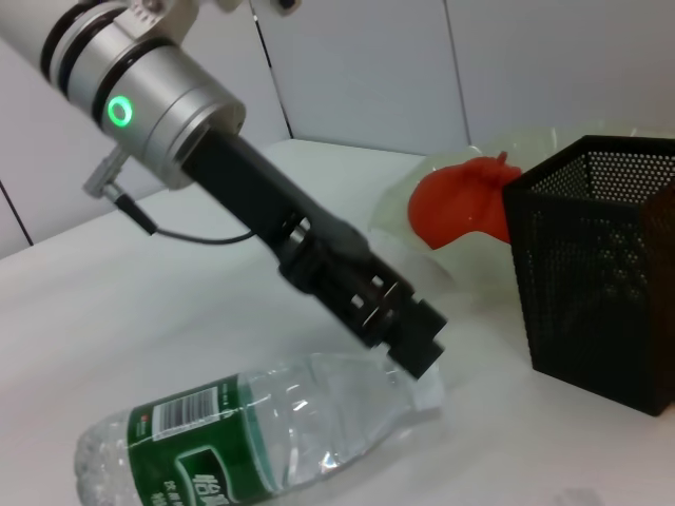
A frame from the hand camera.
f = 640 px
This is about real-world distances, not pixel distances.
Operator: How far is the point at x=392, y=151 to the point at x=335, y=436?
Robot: A string stretched from the point at x=392, y=151 to the point at x=335, y=436 would measure 20.3 in.
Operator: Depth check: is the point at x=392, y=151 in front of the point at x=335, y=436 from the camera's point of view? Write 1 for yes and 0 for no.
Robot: 0
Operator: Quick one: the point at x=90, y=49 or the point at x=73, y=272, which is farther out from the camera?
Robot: Out of the point at x=73, y=272 and the point at x=90, y=49, the one further from the camera is the point at x=73, y=272.
